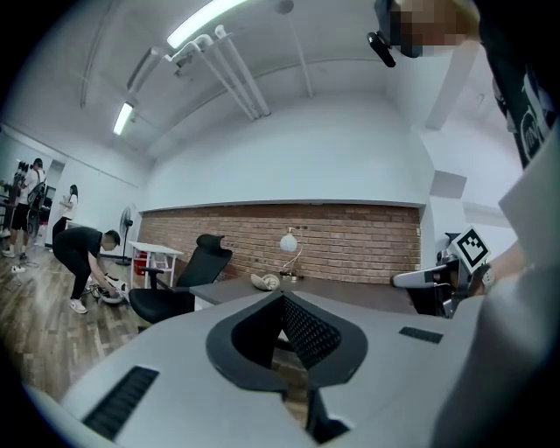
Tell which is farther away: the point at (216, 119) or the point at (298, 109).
point at (216, 119)
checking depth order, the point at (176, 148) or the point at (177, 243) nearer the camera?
point at (177, 243)
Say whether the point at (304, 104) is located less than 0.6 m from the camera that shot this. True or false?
false
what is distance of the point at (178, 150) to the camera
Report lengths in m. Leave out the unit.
2.48
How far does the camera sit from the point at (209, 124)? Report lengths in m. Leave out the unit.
2.05
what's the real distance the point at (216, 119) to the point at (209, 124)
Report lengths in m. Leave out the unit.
0.23
